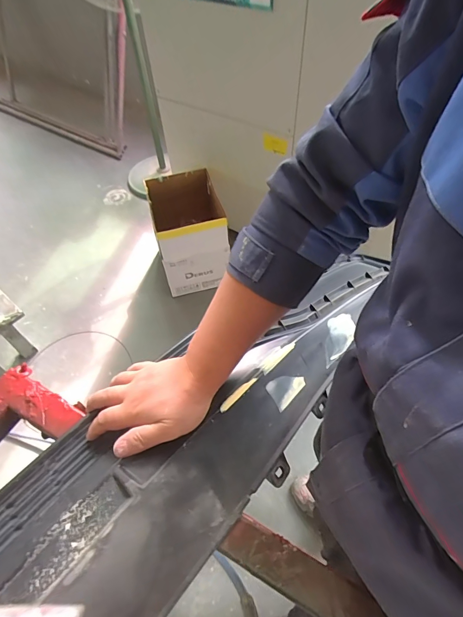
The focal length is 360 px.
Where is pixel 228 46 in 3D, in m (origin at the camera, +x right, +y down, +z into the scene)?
(-0.010, -0.757, 1.051)

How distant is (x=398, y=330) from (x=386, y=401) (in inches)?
1.66

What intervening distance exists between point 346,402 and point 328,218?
0.554ft

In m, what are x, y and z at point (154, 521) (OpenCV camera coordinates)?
(-0.070, 0.196, 0.335)

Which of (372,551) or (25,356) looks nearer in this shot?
(372,551)

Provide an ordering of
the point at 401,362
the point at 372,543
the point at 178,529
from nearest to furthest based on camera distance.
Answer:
the point at 401,362 → the point at 372,543 → the point at 178,529

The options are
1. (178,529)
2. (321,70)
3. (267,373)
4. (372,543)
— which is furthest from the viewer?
(321,70)

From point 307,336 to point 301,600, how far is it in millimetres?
270

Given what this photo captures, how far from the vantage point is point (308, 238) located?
1.069 ft

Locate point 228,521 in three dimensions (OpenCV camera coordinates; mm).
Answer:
(-4, 216, 368)

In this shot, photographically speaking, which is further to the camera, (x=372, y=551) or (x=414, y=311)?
(x=372, y=551)

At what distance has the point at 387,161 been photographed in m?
0.259

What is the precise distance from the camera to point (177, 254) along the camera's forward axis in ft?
4.517

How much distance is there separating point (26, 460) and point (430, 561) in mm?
1192

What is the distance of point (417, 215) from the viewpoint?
0.205 metres

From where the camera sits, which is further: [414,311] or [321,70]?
[321,70]

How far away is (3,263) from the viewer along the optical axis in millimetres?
1765

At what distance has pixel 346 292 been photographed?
568 mm

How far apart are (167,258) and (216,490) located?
3.604ft

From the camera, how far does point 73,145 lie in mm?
2471

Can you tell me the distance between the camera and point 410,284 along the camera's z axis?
0.696ft

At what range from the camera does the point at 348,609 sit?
330 millimetres

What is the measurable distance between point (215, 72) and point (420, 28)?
1.098m
